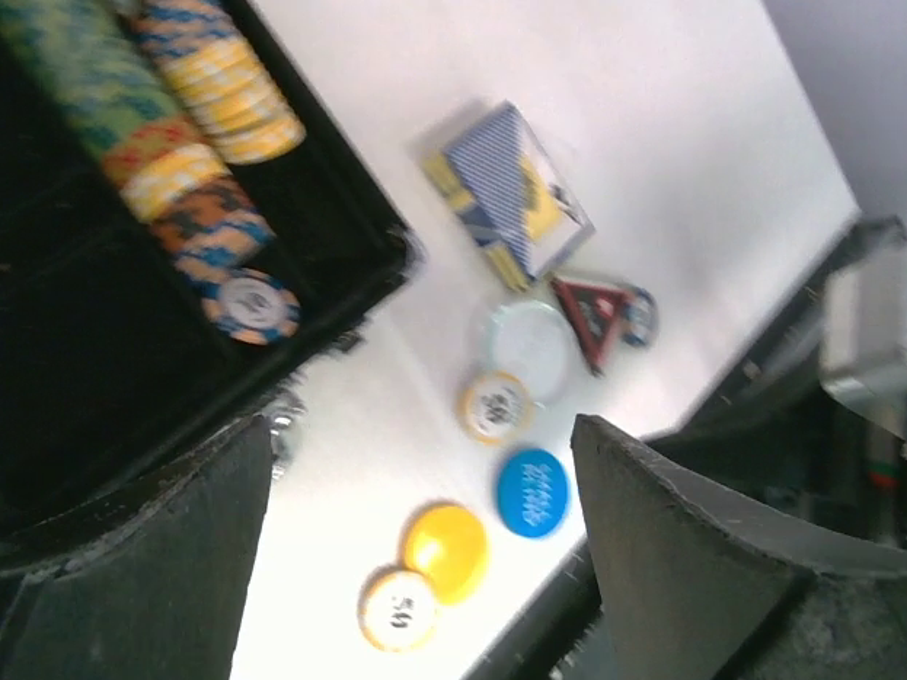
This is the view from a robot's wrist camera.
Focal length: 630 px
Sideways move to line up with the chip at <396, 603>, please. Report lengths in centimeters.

From here, 1.4 centimeters to the left.

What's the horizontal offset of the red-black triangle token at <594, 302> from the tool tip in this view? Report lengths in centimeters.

Around 10.7 centimeters to the right.

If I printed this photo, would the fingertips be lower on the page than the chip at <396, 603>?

No.

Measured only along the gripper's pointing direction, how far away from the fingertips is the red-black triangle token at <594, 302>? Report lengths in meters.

Looks like 0.193 meters.

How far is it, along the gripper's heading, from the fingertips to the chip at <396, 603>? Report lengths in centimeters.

Roughly 1.7 centimeters ahead of the tips.

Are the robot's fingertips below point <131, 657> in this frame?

No.

